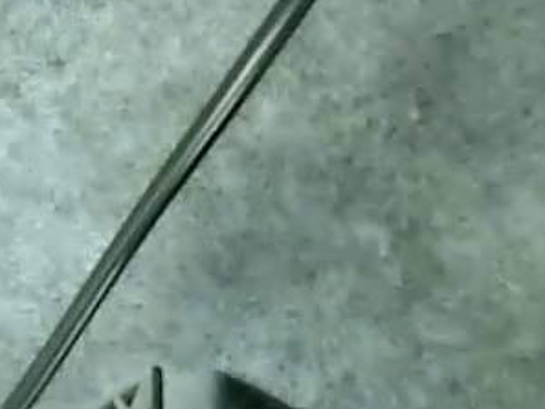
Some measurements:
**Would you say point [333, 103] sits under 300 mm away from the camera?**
yes

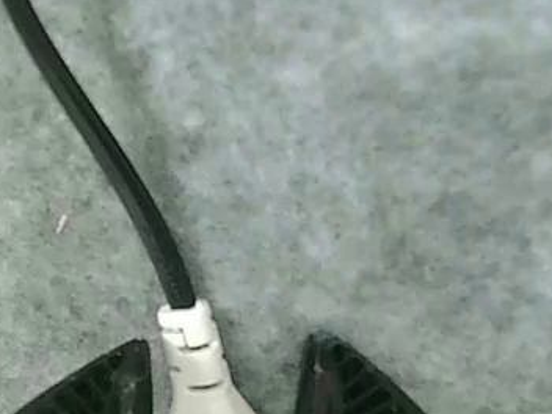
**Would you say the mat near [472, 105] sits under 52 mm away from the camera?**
no

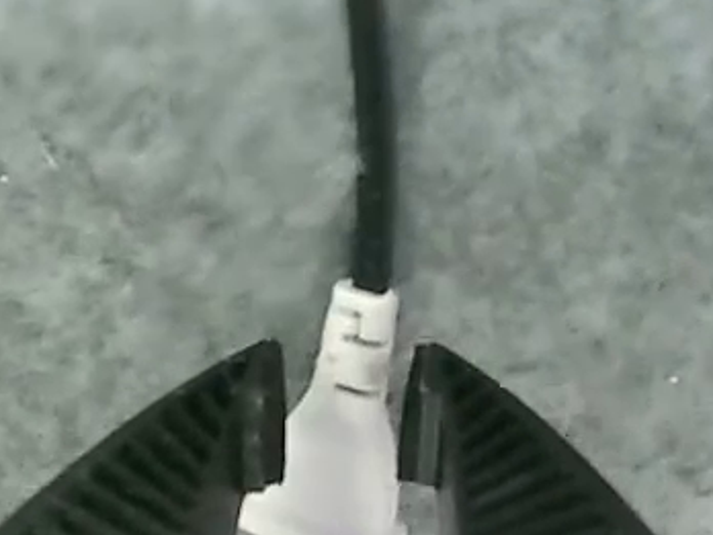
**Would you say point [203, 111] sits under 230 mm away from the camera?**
yes

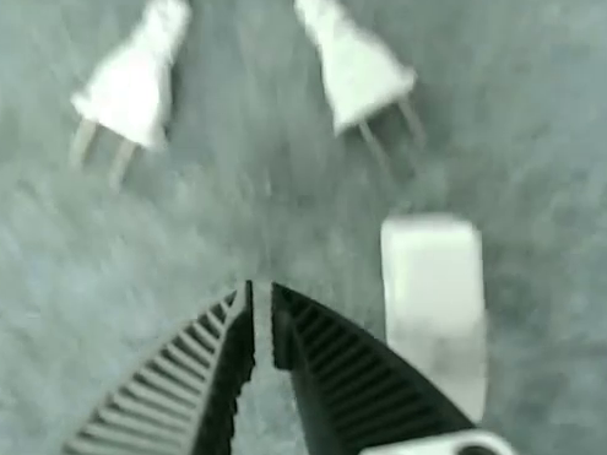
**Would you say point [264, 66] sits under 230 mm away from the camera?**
yes

